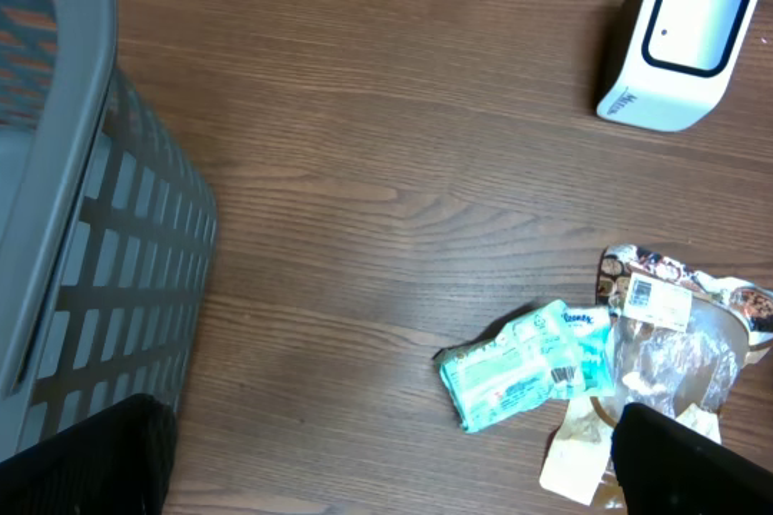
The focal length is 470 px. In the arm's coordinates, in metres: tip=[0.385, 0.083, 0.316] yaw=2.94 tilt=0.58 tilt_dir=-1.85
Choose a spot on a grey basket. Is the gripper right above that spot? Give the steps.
Grey basket: at (60, 243)
Going straight down, the gripper lands at: (370, 339)
Gap right in the image ≈ -0.104 m
Gap up in the image ≈ 0.043 m
Image right, in the arm's axes = (cos(yaw), sin(yaw)) = (cos(2.94), sin(2.94)) = (-0.980, 0.200)
Image up, in the arm's axes = (-sin(yaw), cos(yaw)) = (-0.200, -0.980)
Move = gap right × image right + gap up × image up = -0.104 × (-0.980, 0.200) + 0.043 × (-0.200, -0.980) = (0.093, -0.063) m
Goal = tip + move = (0.385, 0.083) + (0.093, -0.063) = (0.478, 0.020) m
Distance to move = √(0.093² + (-0.063)²) = 0.112 m
Lined up (within 0.02 m)? 0.112 ≥ 0.02, so no
